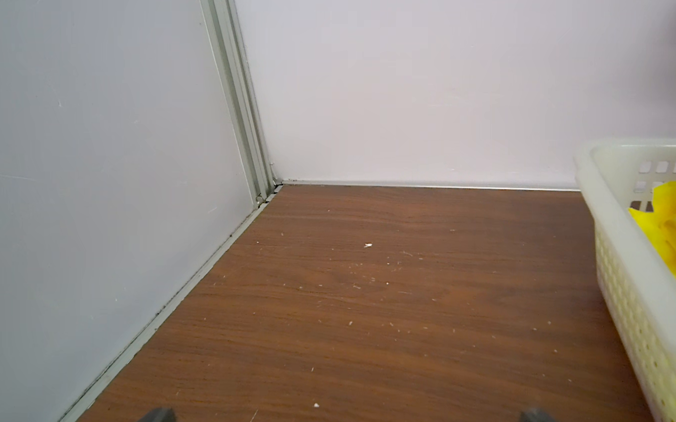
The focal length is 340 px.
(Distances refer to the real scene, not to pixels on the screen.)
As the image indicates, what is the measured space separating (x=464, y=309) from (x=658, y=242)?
0.440ft

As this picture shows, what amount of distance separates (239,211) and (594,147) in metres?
0.430

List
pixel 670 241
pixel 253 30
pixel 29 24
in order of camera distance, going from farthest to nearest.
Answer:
1. pixel 253 30
2. pixel 29 24
3. pixel 670 241

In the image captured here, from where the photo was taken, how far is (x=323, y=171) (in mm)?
542

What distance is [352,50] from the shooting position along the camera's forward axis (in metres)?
0.447

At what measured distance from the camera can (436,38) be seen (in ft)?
1.344

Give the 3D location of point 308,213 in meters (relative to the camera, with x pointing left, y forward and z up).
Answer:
(0.037, 0.441, -0.005)

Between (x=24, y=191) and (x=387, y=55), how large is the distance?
38.8cm

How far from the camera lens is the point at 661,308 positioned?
13.0 cm

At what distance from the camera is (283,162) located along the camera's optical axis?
1.820 ft

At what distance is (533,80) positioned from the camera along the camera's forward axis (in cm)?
39.9

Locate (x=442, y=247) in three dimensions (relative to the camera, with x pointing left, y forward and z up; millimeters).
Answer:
(-109, 347, -36)

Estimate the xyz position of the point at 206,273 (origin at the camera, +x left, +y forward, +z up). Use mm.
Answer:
(143, 371, -65)

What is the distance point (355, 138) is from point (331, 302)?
27.2 cm

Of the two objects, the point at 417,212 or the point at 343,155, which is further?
the point at 343,155

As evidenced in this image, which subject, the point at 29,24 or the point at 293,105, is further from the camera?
the point at 293,105

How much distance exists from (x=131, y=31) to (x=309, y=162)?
0.271 m

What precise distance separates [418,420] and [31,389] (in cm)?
29.3

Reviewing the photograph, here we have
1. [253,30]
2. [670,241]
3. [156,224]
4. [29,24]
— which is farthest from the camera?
[253,30]

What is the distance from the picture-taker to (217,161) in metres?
0.464

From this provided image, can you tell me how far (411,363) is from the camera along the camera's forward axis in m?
0.238

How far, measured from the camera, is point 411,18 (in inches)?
16.07
